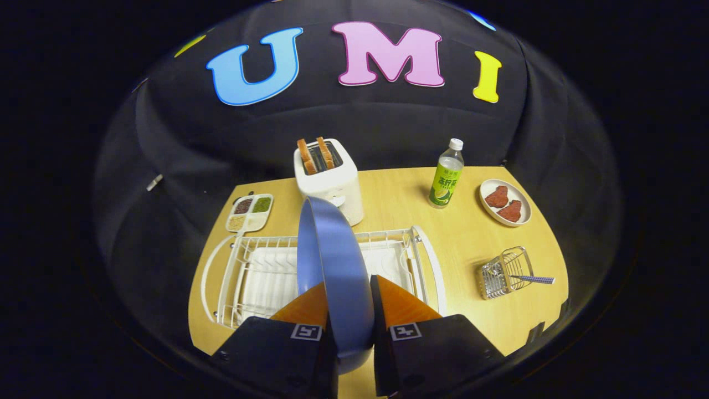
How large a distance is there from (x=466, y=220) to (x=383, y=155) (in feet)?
1.308

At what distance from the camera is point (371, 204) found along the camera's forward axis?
498mm

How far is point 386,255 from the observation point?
1.208ft

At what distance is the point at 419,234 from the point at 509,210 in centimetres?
37.3

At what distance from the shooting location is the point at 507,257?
28.3cm

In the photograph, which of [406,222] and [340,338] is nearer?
[340,338]

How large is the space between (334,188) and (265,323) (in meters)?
0.292

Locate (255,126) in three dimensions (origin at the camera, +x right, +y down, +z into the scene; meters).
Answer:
(-0.349, -0.309, 0.476)

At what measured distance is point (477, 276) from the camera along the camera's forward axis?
1.032 feet

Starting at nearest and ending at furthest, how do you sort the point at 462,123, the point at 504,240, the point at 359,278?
the point at 359,278
the point at 504,240
the point at 462,123

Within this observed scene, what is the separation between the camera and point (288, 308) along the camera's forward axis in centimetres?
8.7

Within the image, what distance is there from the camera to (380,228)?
1.437 ft

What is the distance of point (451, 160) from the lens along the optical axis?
0.364 meters

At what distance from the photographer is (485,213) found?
1.450ft

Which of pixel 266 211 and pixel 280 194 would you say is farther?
pixel 280 194

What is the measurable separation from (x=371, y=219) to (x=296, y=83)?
1.671ft

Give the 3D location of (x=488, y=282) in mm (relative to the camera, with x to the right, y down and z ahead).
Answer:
(270, 182, 277)

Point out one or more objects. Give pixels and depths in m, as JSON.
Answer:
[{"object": "plate", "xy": [332, 260], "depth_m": 0.097}, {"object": "white dish rack", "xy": [260, 271], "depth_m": 0.348}]
